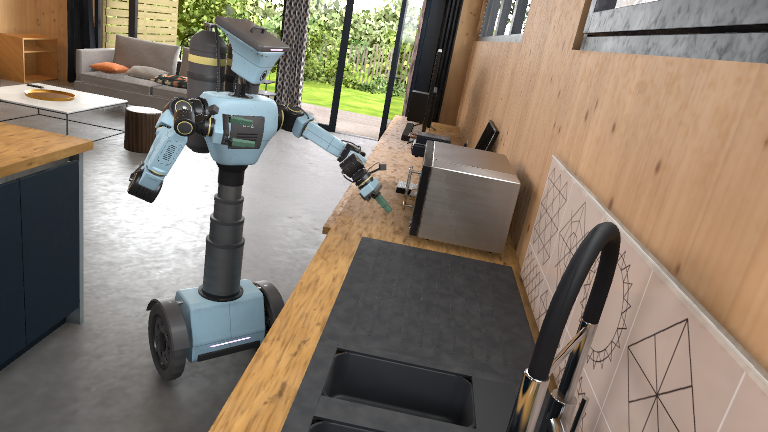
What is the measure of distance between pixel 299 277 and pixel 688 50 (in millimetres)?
2876

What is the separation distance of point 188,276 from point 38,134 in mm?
1234

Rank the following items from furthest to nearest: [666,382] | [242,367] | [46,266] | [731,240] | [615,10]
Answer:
[242,367] → [46,266] → [615,10] → [666,382] → [731,240]

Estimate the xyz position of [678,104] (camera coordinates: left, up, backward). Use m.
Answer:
(-0.497, 0.188, -0.922)

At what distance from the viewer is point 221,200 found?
2.264 meters

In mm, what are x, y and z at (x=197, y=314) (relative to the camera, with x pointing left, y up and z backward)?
(790, -417, -2316)

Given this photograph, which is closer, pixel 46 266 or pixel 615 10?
pixel 615 10

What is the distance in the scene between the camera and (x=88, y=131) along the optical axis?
5.961 meters

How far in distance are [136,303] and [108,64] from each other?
17.538 feet

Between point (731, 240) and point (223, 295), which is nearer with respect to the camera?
point (731, 240)

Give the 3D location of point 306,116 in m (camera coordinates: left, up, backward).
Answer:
(0.330, 0.423, -2.326)

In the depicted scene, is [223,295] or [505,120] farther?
[505,120]

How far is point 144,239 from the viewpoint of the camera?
3.677 meters

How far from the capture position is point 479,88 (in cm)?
505.0

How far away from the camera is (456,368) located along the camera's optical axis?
1205mm

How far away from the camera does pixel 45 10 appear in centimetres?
817.9

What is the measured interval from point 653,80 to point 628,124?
11.0 centimetres

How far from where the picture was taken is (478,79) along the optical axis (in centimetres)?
538.5

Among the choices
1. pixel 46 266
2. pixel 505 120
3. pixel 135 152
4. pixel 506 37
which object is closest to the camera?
pixel 46 266

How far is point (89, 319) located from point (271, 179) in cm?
291.5

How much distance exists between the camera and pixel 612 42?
143.3 centimetres

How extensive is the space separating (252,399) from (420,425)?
31.3 centimetres

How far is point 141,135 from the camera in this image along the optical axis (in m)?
5.478
